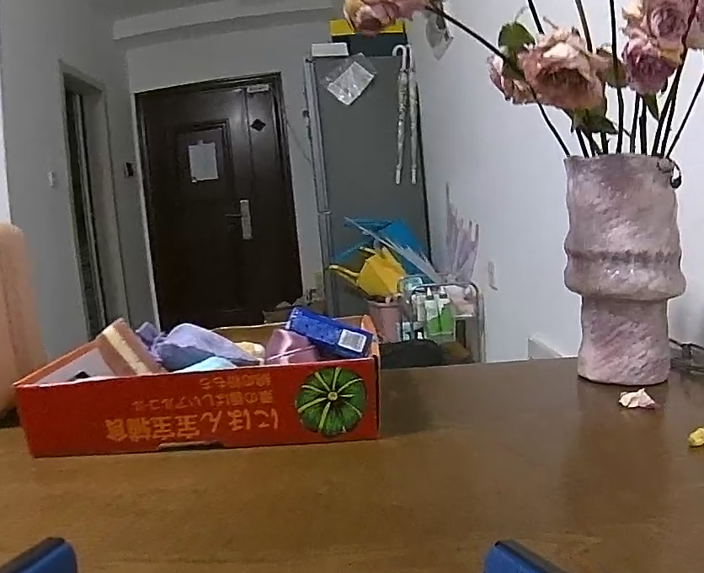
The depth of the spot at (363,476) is 17.3 in.
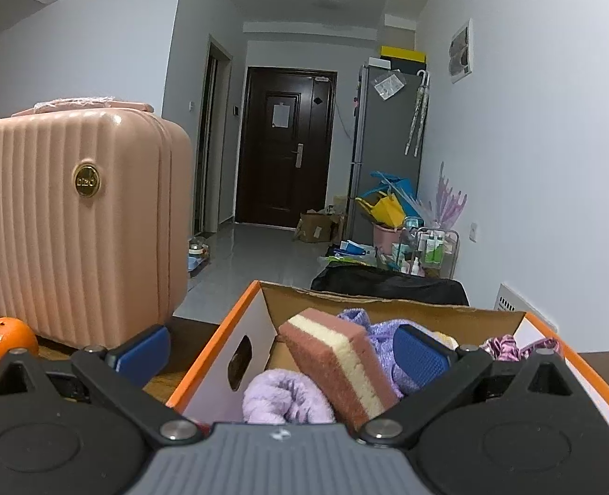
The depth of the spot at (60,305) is 10.5 in.
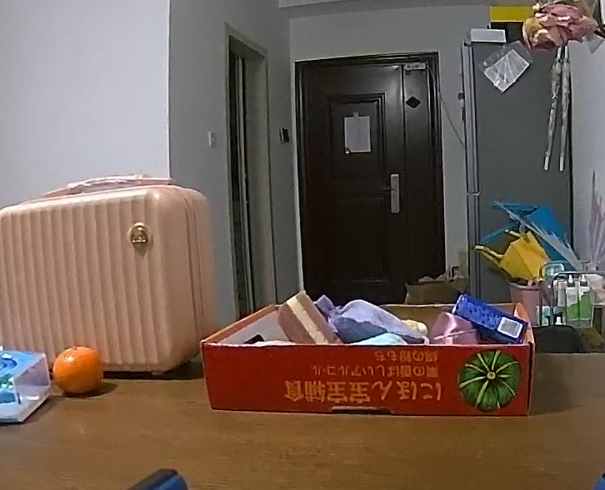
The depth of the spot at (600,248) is 93.1 in.
